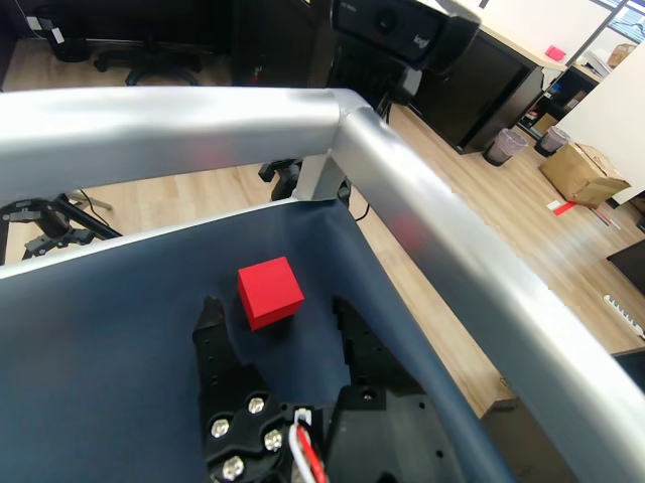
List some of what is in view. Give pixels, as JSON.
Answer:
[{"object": "red cube", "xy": [269, 292]}]

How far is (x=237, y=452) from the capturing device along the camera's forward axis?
0.222ft
